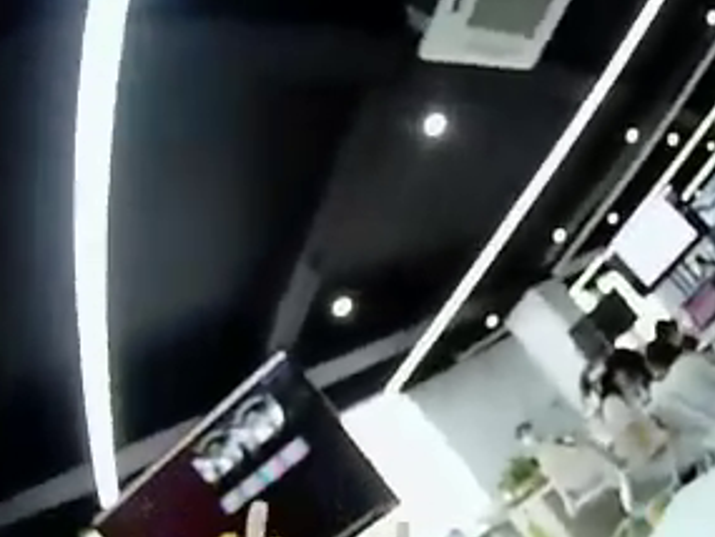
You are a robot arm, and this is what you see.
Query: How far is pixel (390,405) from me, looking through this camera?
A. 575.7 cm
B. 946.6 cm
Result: A. 575.7 cm
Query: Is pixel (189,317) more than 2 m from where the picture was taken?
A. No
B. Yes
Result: B. Yes
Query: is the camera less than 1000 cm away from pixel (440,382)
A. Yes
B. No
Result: A. Yes
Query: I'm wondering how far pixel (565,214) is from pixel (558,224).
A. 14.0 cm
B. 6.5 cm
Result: A. 14.0 cm
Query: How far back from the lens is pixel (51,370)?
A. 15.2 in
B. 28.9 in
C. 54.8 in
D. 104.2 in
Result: D. 104.2 in
